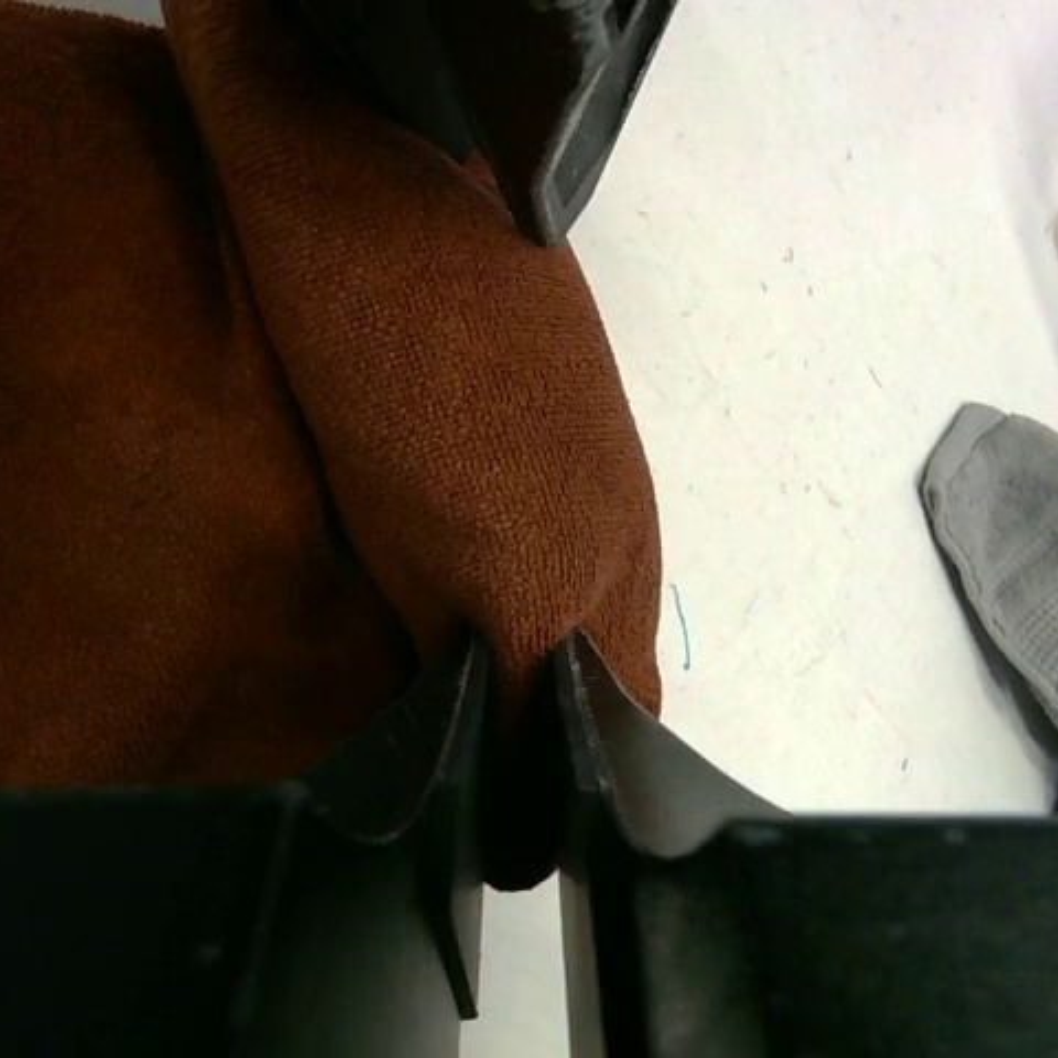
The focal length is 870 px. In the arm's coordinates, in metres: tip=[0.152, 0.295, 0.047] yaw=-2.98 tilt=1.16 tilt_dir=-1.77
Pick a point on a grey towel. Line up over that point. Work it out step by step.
Grey towel: at (1023, 512)
Where the gripper would land: (398, 652)
Gap right in the picture ≈ 0.295 m
Gap up in the picture ≈ 0.065 m
Picture right, in the arm's axes = (cos(yaw), sin(yaw)) = (cos(-2.98), sin(-2.98)) = (-0.987, -0.161)
Picture up, in the arm's axes = (-sin(yaw), cos(yaw)) = (0.161, -0.987)
Move = gap right * picture right + gap up * picture up = 0.295 * (-0.987, -0.161) + 0.065 * (0.161, -0.987) = (-0.281, -0.112) m
Target = tip + move = (0.152, 0.295) + (-0.281, -0.112) = (-0.129, 0.183) m
Distance to move = sqrt((-0.281)^2 + (-0.112)^2) = 0.302 m
Already lined up (within 0.02 m)? 0.302 >= 0.02, so no
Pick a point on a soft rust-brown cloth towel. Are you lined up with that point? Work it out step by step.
Soft rust-brown cloth towel: at (210, 402)
Where the gripper would land: (398, 652)
Gap right in the picture ≈ -0.048 m
Gap up in the picture ≈ 0.039 m
Picture right, in the arm's axes = (cos(yaw), sin(yaw)) = (cos(-2.98), sin(-2.98)) = (-0.987, -0.161)
Picture up, in the arm's axes = (-sin(yaw), cos(yaw)) = (0.161, -0.987)
Move = gap right * picture right + gap up * picture up = -0.048 * (-0.987, -0.161) + 0.039 * (0.161, -0.987) = (0.054, -0.031) m
Target = tip + move = (0.152, 0.295) + (0.054, -0.031) = (0.206, 0.264) m
Distance to move = sqrt(0.054^2 + (-0.031)^2) = 0.062 m
Lined up (within 0.02 m)? 0.062 >= 0.02, so no
